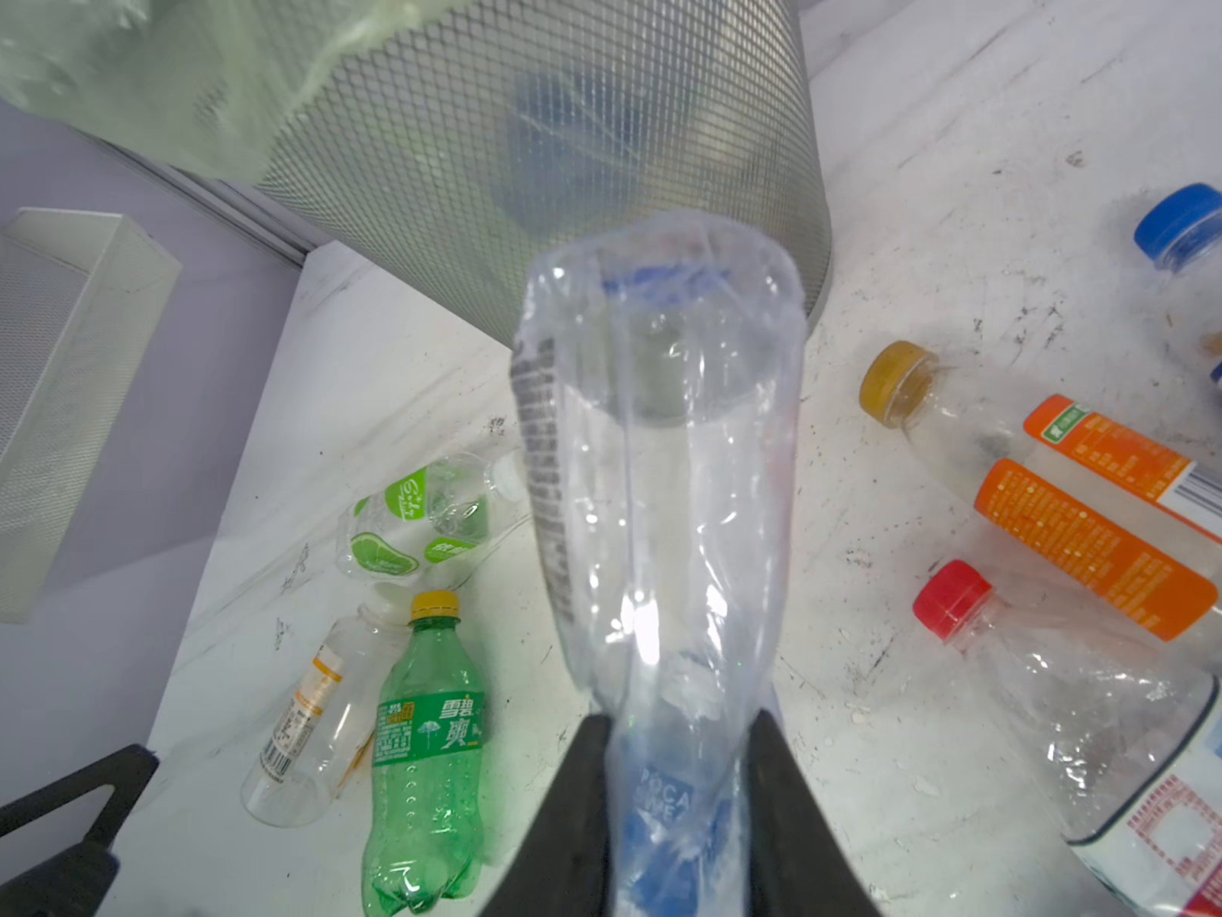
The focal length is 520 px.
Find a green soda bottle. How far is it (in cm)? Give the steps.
Position in the image: (424, 845)
Endpoints: (373, 751), (480, 760)
Span in pixels = sqrt((480 - 373)^2 + (760 - 751)^2) = 107 px
Real span ≈ 5.9 cm
Depth = focal length * real span / span in pixels = 520 * 5.9 / 107 = 28.7 cm
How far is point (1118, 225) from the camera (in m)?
0.270
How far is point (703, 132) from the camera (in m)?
0.184
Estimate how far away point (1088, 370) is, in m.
0.254
